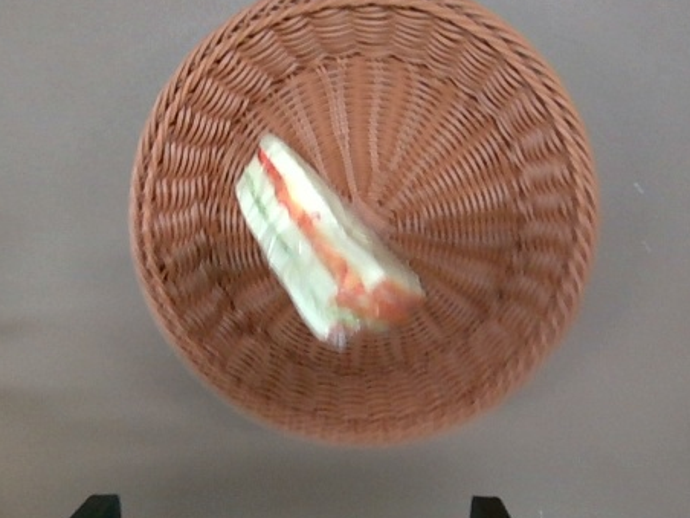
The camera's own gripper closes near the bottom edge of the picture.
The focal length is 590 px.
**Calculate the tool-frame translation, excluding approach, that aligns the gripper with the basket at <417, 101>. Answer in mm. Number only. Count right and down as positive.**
62, -153

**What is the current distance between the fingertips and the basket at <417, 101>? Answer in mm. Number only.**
303

